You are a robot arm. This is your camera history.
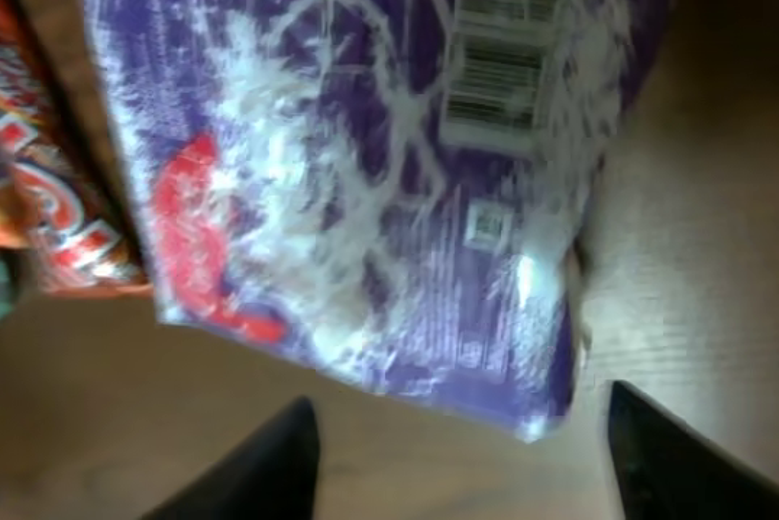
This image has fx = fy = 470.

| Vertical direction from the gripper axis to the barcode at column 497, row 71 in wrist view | up |
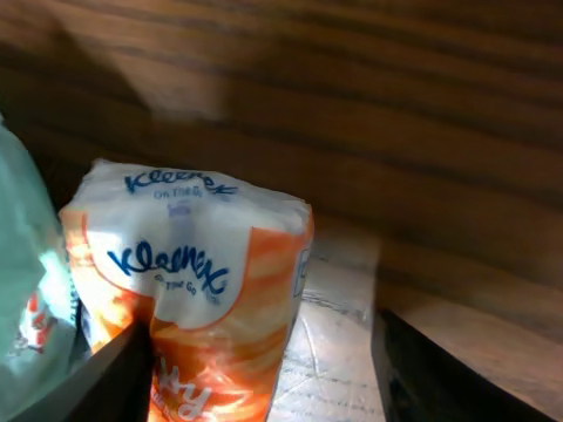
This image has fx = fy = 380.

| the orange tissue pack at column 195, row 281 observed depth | 79 mm |
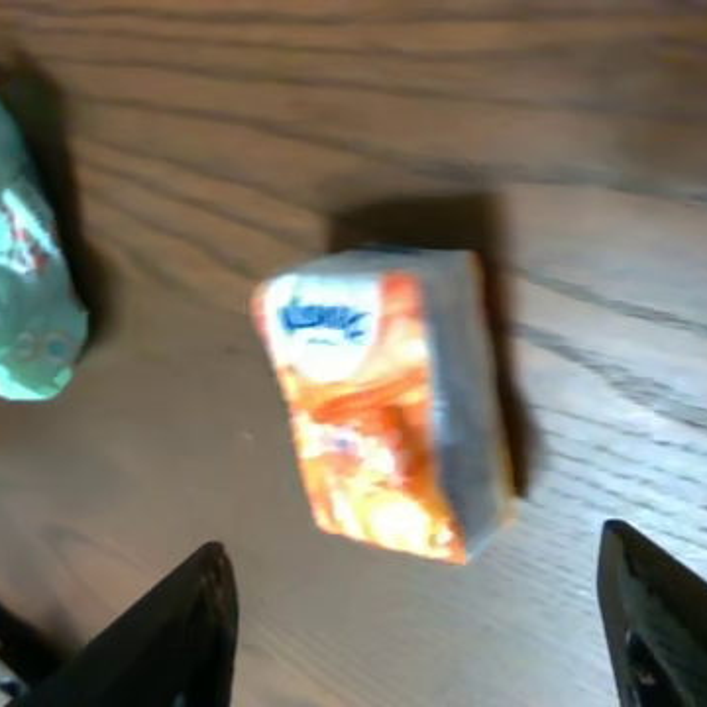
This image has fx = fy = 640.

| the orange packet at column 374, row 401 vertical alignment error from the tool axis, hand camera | up by 1 mm |
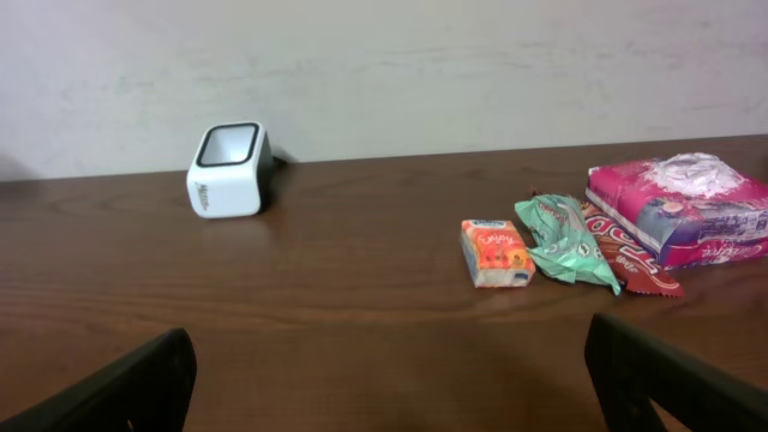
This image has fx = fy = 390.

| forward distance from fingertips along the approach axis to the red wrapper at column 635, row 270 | 205 mm |
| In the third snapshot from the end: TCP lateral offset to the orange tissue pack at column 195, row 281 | left by 11 mm |
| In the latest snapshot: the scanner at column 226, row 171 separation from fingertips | 423 mm |
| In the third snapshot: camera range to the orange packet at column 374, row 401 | 144 mm |
